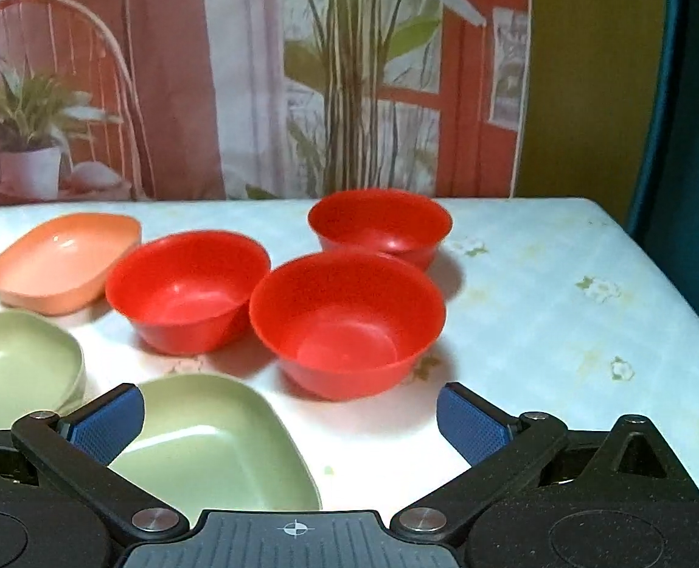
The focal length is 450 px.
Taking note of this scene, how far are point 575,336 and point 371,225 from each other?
0.675 ft

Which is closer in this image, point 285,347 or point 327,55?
point 285,347

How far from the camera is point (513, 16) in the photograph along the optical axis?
0.452 meters

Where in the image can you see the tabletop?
(584,280)

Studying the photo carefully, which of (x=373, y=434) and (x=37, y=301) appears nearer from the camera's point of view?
(x=373, y=434)

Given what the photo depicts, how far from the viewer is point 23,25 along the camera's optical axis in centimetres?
45.3

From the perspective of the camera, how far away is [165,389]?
0.797ft

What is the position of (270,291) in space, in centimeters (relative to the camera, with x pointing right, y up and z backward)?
(-5.1, -0.5, -29.2)

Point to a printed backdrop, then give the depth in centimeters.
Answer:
[190,36], 48.6 centimeters

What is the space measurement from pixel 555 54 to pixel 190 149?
1.649 feet

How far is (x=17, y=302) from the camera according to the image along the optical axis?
314mm

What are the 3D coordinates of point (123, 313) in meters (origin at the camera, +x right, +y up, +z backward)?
(-0.147, -0.020, -0.274)

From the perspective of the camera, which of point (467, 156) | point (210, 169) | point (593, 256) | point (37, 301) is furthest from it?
point (210, 169)

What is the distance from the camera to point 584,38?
18.72 inches

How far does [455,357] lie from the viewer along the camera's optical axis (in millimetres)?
309

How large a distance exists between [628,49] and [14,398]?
0.794 metres

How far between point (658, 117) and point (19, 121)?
0.980 m

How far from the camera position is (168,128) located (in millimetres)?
562

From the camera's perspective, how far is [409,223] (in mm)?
407
